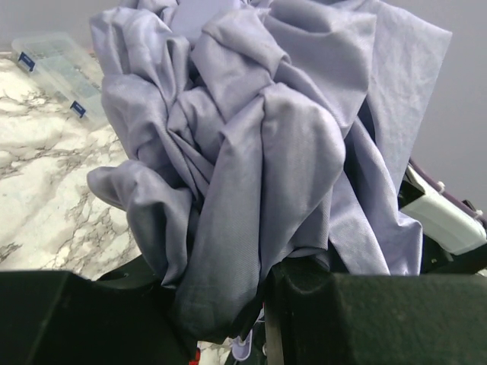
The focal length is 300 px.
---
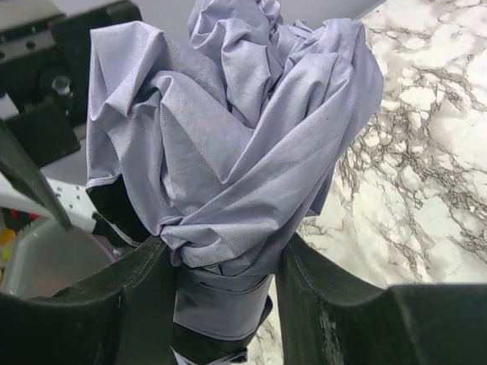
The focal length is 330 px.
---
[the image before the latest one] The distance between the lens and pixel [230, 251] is 7.3 cm.
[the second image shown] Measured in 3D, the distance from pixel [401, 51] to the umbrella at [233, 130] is 59.8 cm.
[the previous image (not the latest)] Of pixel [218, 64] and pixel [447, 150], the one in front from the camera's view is pixel [218, 64].
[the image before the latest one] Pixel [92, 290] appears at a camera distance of 4.2 cm.
